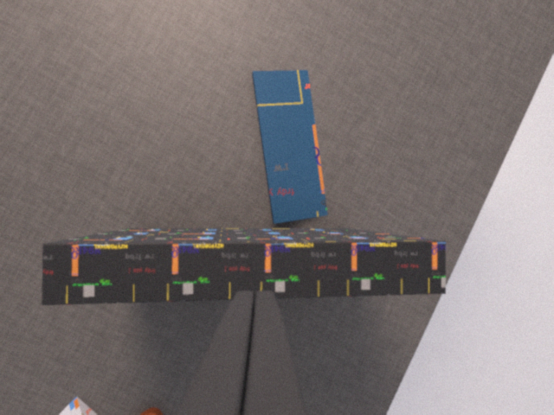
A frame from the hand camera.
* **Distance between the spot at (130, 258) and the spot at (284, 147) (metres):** 0.22
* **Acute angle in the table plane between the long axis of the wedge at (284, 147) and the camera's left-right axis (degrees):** 82
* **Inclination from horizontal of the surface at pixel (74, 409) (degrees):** 47
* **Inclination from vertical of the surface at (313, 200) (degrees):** 81
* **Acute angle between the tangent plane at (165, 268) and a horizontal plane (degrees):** 0
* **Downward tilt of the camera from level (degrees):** 82
